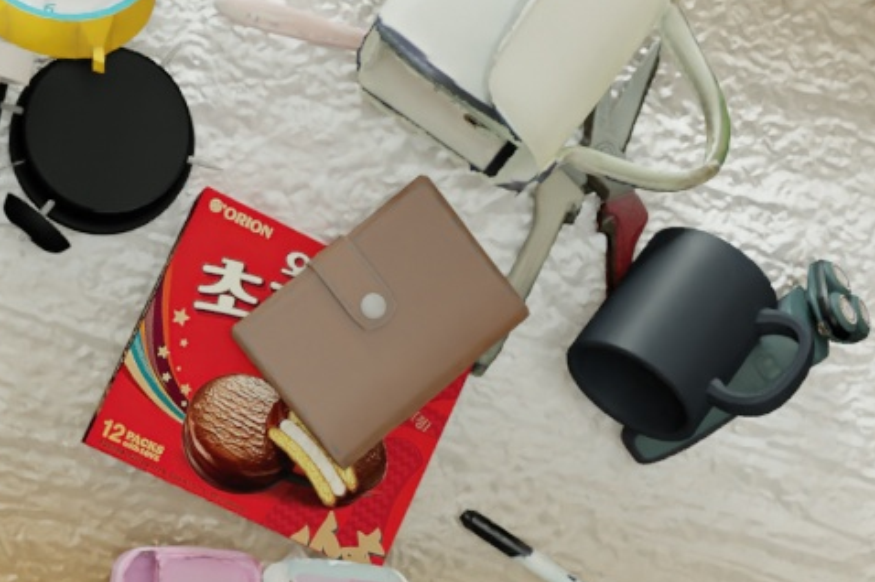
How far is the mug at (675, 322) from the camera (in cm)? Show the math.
Edge pixels: (758, 265), (629, 431)
Real span across the line of sight ≈ 10.0 cm
Span in pixels = √((758 − 629)² + (431 − 265)²) = 210 px
Focal length ≈ 1680 px
Distance = focal length × real span ÷ span in pixels = 1680 × 10.0 ÷ 210 = 80.0 cm
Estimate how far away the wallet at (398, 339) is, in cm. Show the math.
Edge pixels: (283, 402), (477, 241)
Real span across the line of sight ≈ 11.9 cm
Span in pixels = √((477 − 283)² + (402 − 241)²) = 252 px
Distance = focal length × real span ÷ span in pixels = 1680 × 11.9 ÷ 252 = 79.3 cm
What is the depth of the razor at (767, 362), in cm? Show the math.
Edge pixels: (642, 464), (845, 281)
Real span across the line of sight ≈ 13.8 cm
Span in pixels = √((845 − 642)² + (464 − 281)²) = 273 px
Distance = focal length × real span ÷ span in pixels = 1680 × 13.8 ÷ 273 = 84.9 cm
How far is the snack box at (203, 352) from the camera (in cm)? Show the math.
Edge pixels: (141, 312), (434, 452)
Real span across the line of sight ≈ 15.6 cm
Span in pixels = √((434 − 141)² + (452 − 312)²) = 325 px
Distance = focal length × real span ÷ span in pixels = 1680 × 15.6 ÷ 325 = 80.6 cm
